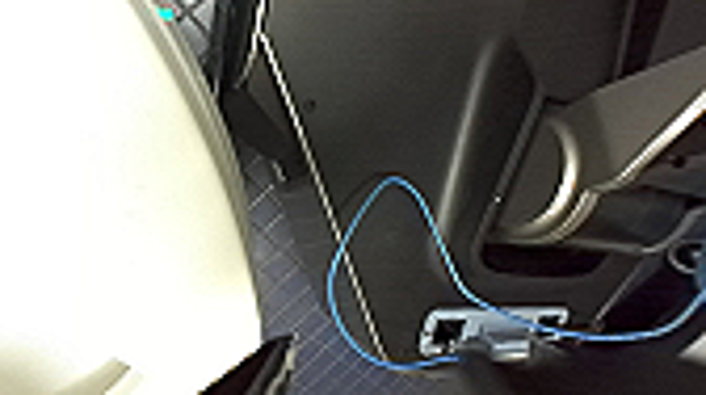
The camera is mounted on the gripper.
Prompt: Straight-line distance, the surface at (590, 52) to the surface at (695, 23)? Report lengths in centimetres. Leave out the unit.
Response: 12.9

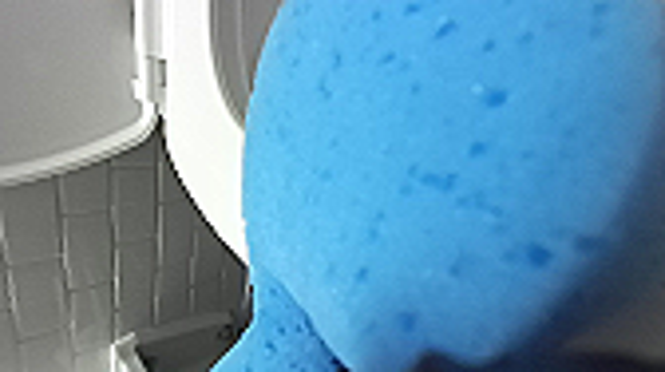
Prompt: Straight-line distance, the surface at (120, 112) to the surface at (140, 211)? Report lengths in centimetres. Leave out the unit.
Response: 40.7

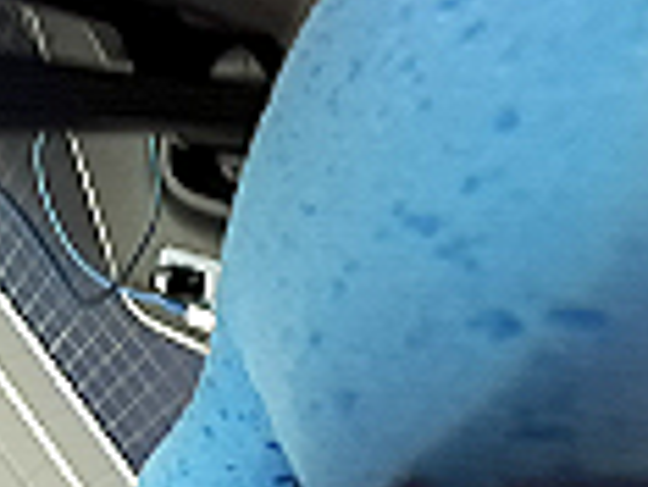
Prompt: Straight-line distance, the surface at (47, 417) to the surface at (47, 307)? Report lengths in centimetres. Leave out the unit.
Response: 23.8

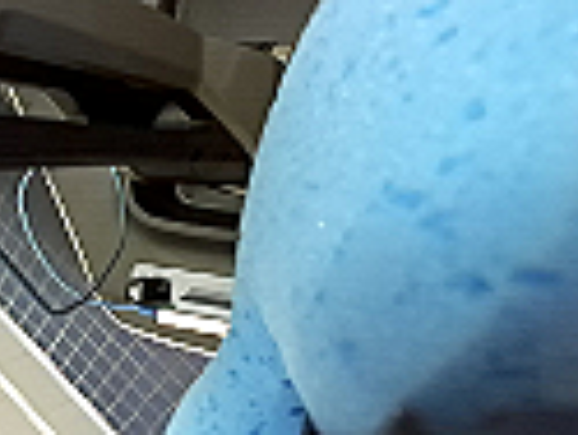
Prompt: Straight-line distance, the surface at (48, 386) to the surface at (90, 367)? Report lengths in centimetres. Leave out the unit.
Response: 12.4

